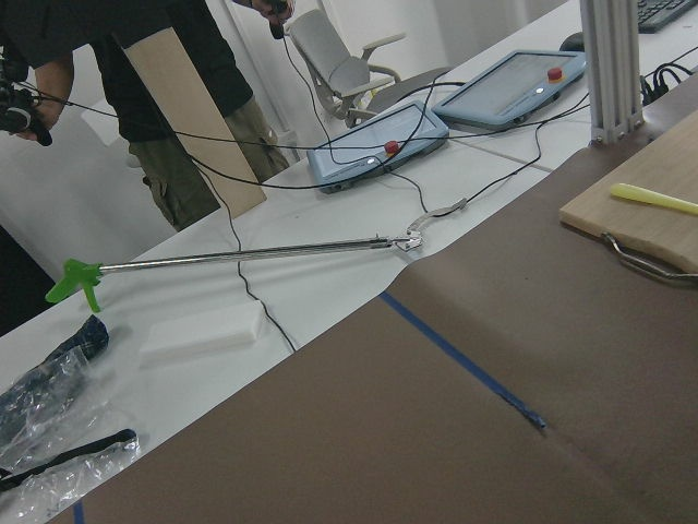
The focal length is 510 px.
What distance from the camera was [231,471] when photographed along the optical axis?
489 millimetres

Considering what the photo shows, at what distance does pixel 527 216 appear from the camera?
61.7 centimetres

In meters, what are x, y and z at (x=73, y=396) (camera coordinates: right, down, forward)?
(-0.432, 0.207, 0.793)

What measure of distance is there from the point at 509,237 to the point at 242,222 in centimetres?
65.5

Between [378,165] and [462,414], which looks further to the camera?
[378,165]

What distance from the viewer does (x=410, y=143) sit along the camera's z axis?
1.032m

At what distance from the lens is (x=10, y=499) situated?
66.0 centimetres

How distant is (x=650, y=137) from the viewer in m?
0.636

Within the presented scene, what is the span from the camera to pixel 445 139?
1018mm

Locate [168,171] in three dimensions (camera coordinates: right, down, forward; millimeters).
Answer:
(-494, -254, 1387)

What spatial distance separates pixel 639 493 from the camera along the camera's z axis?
353mm

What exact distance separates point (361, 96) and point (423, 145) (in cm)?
102.0

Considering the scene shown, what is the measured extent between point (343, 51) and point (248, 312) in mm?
1648

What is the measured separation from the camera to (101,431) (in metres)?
0.740

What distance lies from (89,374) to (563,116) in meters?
0.965

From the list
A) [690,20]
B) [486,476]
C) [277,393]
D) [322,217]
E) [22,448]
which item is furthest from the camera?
[690,20]

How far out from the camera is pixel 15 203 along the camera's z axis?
200.6 centimetres

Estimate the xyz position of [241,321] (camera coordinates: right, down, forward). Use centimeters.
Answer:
(-17.2, 9.0, 81.0)

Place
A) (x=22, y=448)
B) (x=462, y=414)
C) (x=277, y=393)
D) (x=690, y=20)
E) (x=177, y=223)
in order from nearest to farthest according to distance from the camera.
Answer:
(x=462, y=414) → (x=277, y=393) → (x=22, y=448) → (x=690, y=20) → (x=177, y=223)

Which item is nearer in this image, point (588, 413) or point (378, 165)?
point (588, 413)

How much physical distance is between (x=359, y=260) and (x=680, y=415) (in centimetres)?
53.6

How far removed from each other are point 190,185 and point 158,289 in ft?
1.630

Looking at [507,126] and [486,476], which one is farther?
[507,126]
